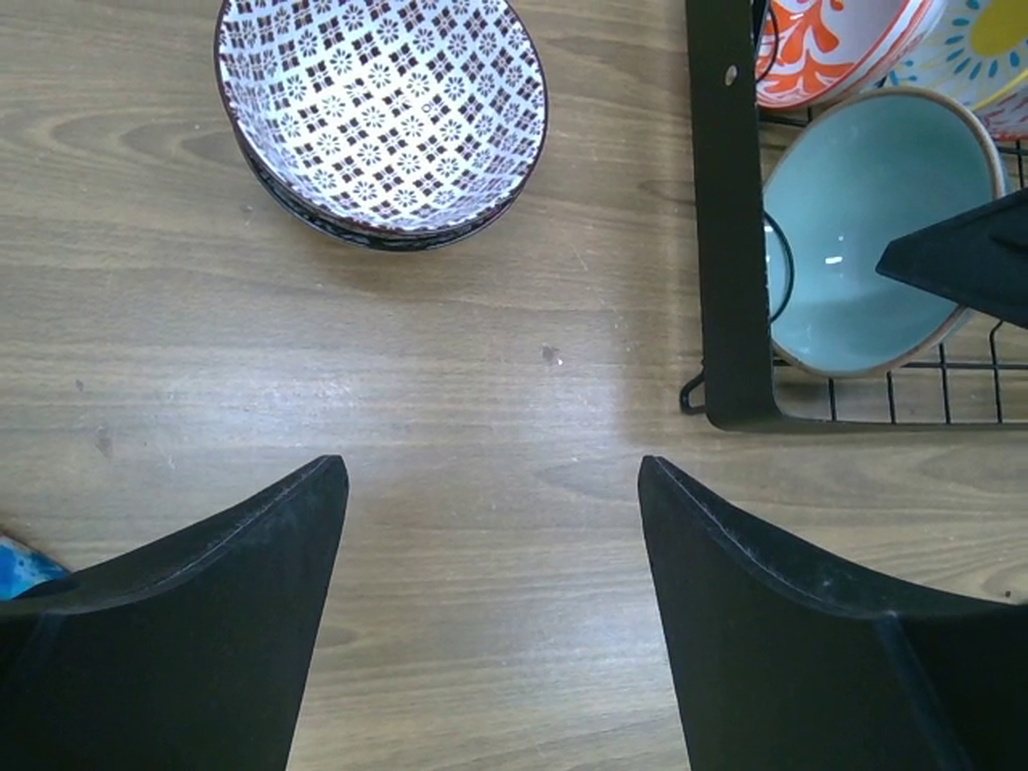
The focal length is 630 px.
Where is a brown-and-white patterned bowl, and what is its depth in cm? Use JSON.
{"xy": [394, 113], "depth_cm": 27.2}
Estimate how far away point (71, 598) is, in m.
0.069
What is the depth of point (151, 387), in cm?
25.8
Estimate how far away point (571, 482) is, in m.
0.296
